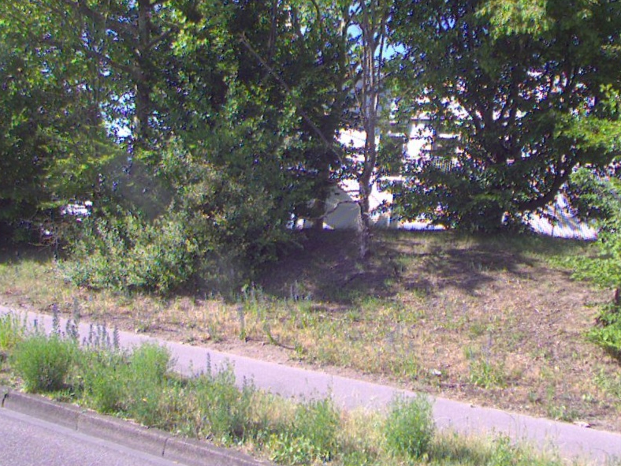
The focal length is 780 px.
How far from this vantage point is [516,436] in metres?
6.64

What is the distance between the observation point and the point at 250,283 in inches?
541

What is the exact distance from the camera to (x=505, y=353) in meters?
10.7

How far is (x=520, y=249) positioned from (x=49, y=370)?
953cm

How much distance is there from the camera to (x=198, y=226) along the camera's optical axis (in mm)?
13673

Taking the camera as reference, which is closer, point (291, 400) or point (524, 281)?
point (291, 400)

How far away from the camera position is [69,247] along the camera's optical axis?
1733 cm

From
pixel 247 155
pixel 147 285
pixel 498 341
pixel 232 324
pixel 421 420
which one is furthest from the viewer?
pixel 247 155

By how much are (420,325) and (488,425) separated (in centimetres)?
400

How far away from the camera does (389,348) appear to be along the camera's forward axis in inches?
406

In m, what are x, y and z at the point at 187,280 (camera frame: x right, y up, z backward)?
(-2.19, -0.82, -13.79)

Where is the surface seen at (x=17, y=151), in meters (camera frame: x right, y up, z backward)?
(-6.69, 1.78, -17.92)

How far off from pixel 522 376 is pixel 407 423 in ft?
14.0

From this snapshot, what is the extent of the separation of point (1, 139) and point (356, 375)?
10.4 meters

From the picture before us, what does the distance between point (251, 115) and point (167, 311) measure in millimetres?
7071

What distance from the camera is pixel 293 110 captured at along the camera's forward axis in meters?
16.2

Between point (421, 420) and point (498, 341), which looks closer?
point (421, 420)

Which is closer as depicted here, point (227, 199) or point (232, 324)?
point (232, 324)

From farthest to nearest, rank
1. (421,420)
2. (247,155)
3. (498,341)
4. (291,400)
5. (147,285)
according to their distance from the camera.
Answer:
(247,155) > (147,285) > (498,341) > (291,400) > (421,420)

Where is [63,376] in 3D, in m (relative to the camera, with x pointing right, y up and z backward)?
(-2.36, -1.32, -7.35)

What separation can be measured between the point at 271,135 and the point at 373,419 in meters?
9.71

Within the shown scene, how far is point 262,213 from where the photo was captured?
13587 millimetres

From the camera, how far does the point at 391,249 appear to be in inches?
590
